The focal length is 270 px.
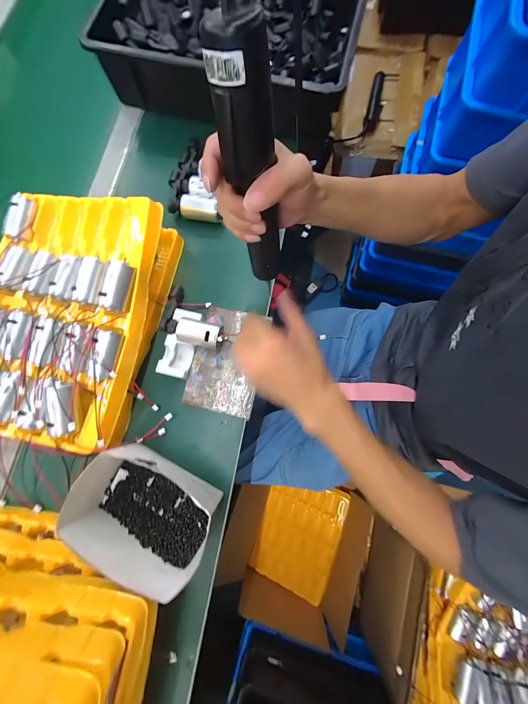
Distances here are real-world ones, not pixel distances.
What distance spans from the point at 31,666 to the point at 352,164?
3.716 feet

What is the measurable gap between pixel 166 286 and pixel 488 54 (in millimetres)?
570

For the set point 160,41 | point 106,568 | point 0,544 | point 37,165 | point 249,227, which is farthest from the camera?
point 37,165

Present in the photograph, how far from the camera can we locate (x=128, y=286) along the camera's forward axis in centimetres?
33.5

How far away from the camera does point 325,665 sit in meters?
0.627

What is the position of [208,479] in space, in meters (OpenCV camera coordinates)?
(-0.075, 0.173, 0.362)

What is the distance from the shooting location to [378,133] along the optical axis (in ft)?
2.641

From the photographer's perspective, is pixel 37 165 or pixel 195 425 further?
pixel 37 165

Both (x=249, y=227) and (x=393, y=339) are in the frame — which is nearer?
(x=249, y=227)

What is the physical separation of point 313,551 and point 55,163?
1411 millimetres

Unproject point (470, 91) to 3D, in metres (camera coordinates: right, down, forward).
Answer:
(0.313, -0.394, 0.405)

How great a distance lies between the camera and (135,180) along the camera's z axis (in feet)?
1.609

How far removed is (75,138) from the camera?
79.6 cm

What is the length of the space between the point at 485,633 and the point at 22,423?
823mm

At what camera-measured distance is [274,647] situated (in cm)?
64.0

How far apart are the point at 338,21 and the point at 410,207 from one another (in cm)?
42.7

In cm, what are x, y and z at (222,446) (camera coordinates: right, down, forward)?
(-5.8, 13.2, 37.2)

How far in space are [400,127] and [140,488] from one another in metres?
1.138

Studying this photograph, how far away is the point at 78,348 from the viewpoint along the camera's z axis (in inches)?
13.02

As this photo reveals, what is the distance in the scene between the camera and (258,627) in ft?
2.254

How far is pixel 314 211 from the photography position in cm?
28.0

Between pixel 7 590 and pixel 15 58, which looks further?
pixel 15 58

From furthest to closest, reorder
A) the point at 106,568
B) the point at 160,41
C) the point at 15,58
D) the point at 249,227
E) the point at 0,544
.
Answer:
the point at 15,58
the point at 160,41
the point at 0,544
the point at 106,568
the point at 249,227
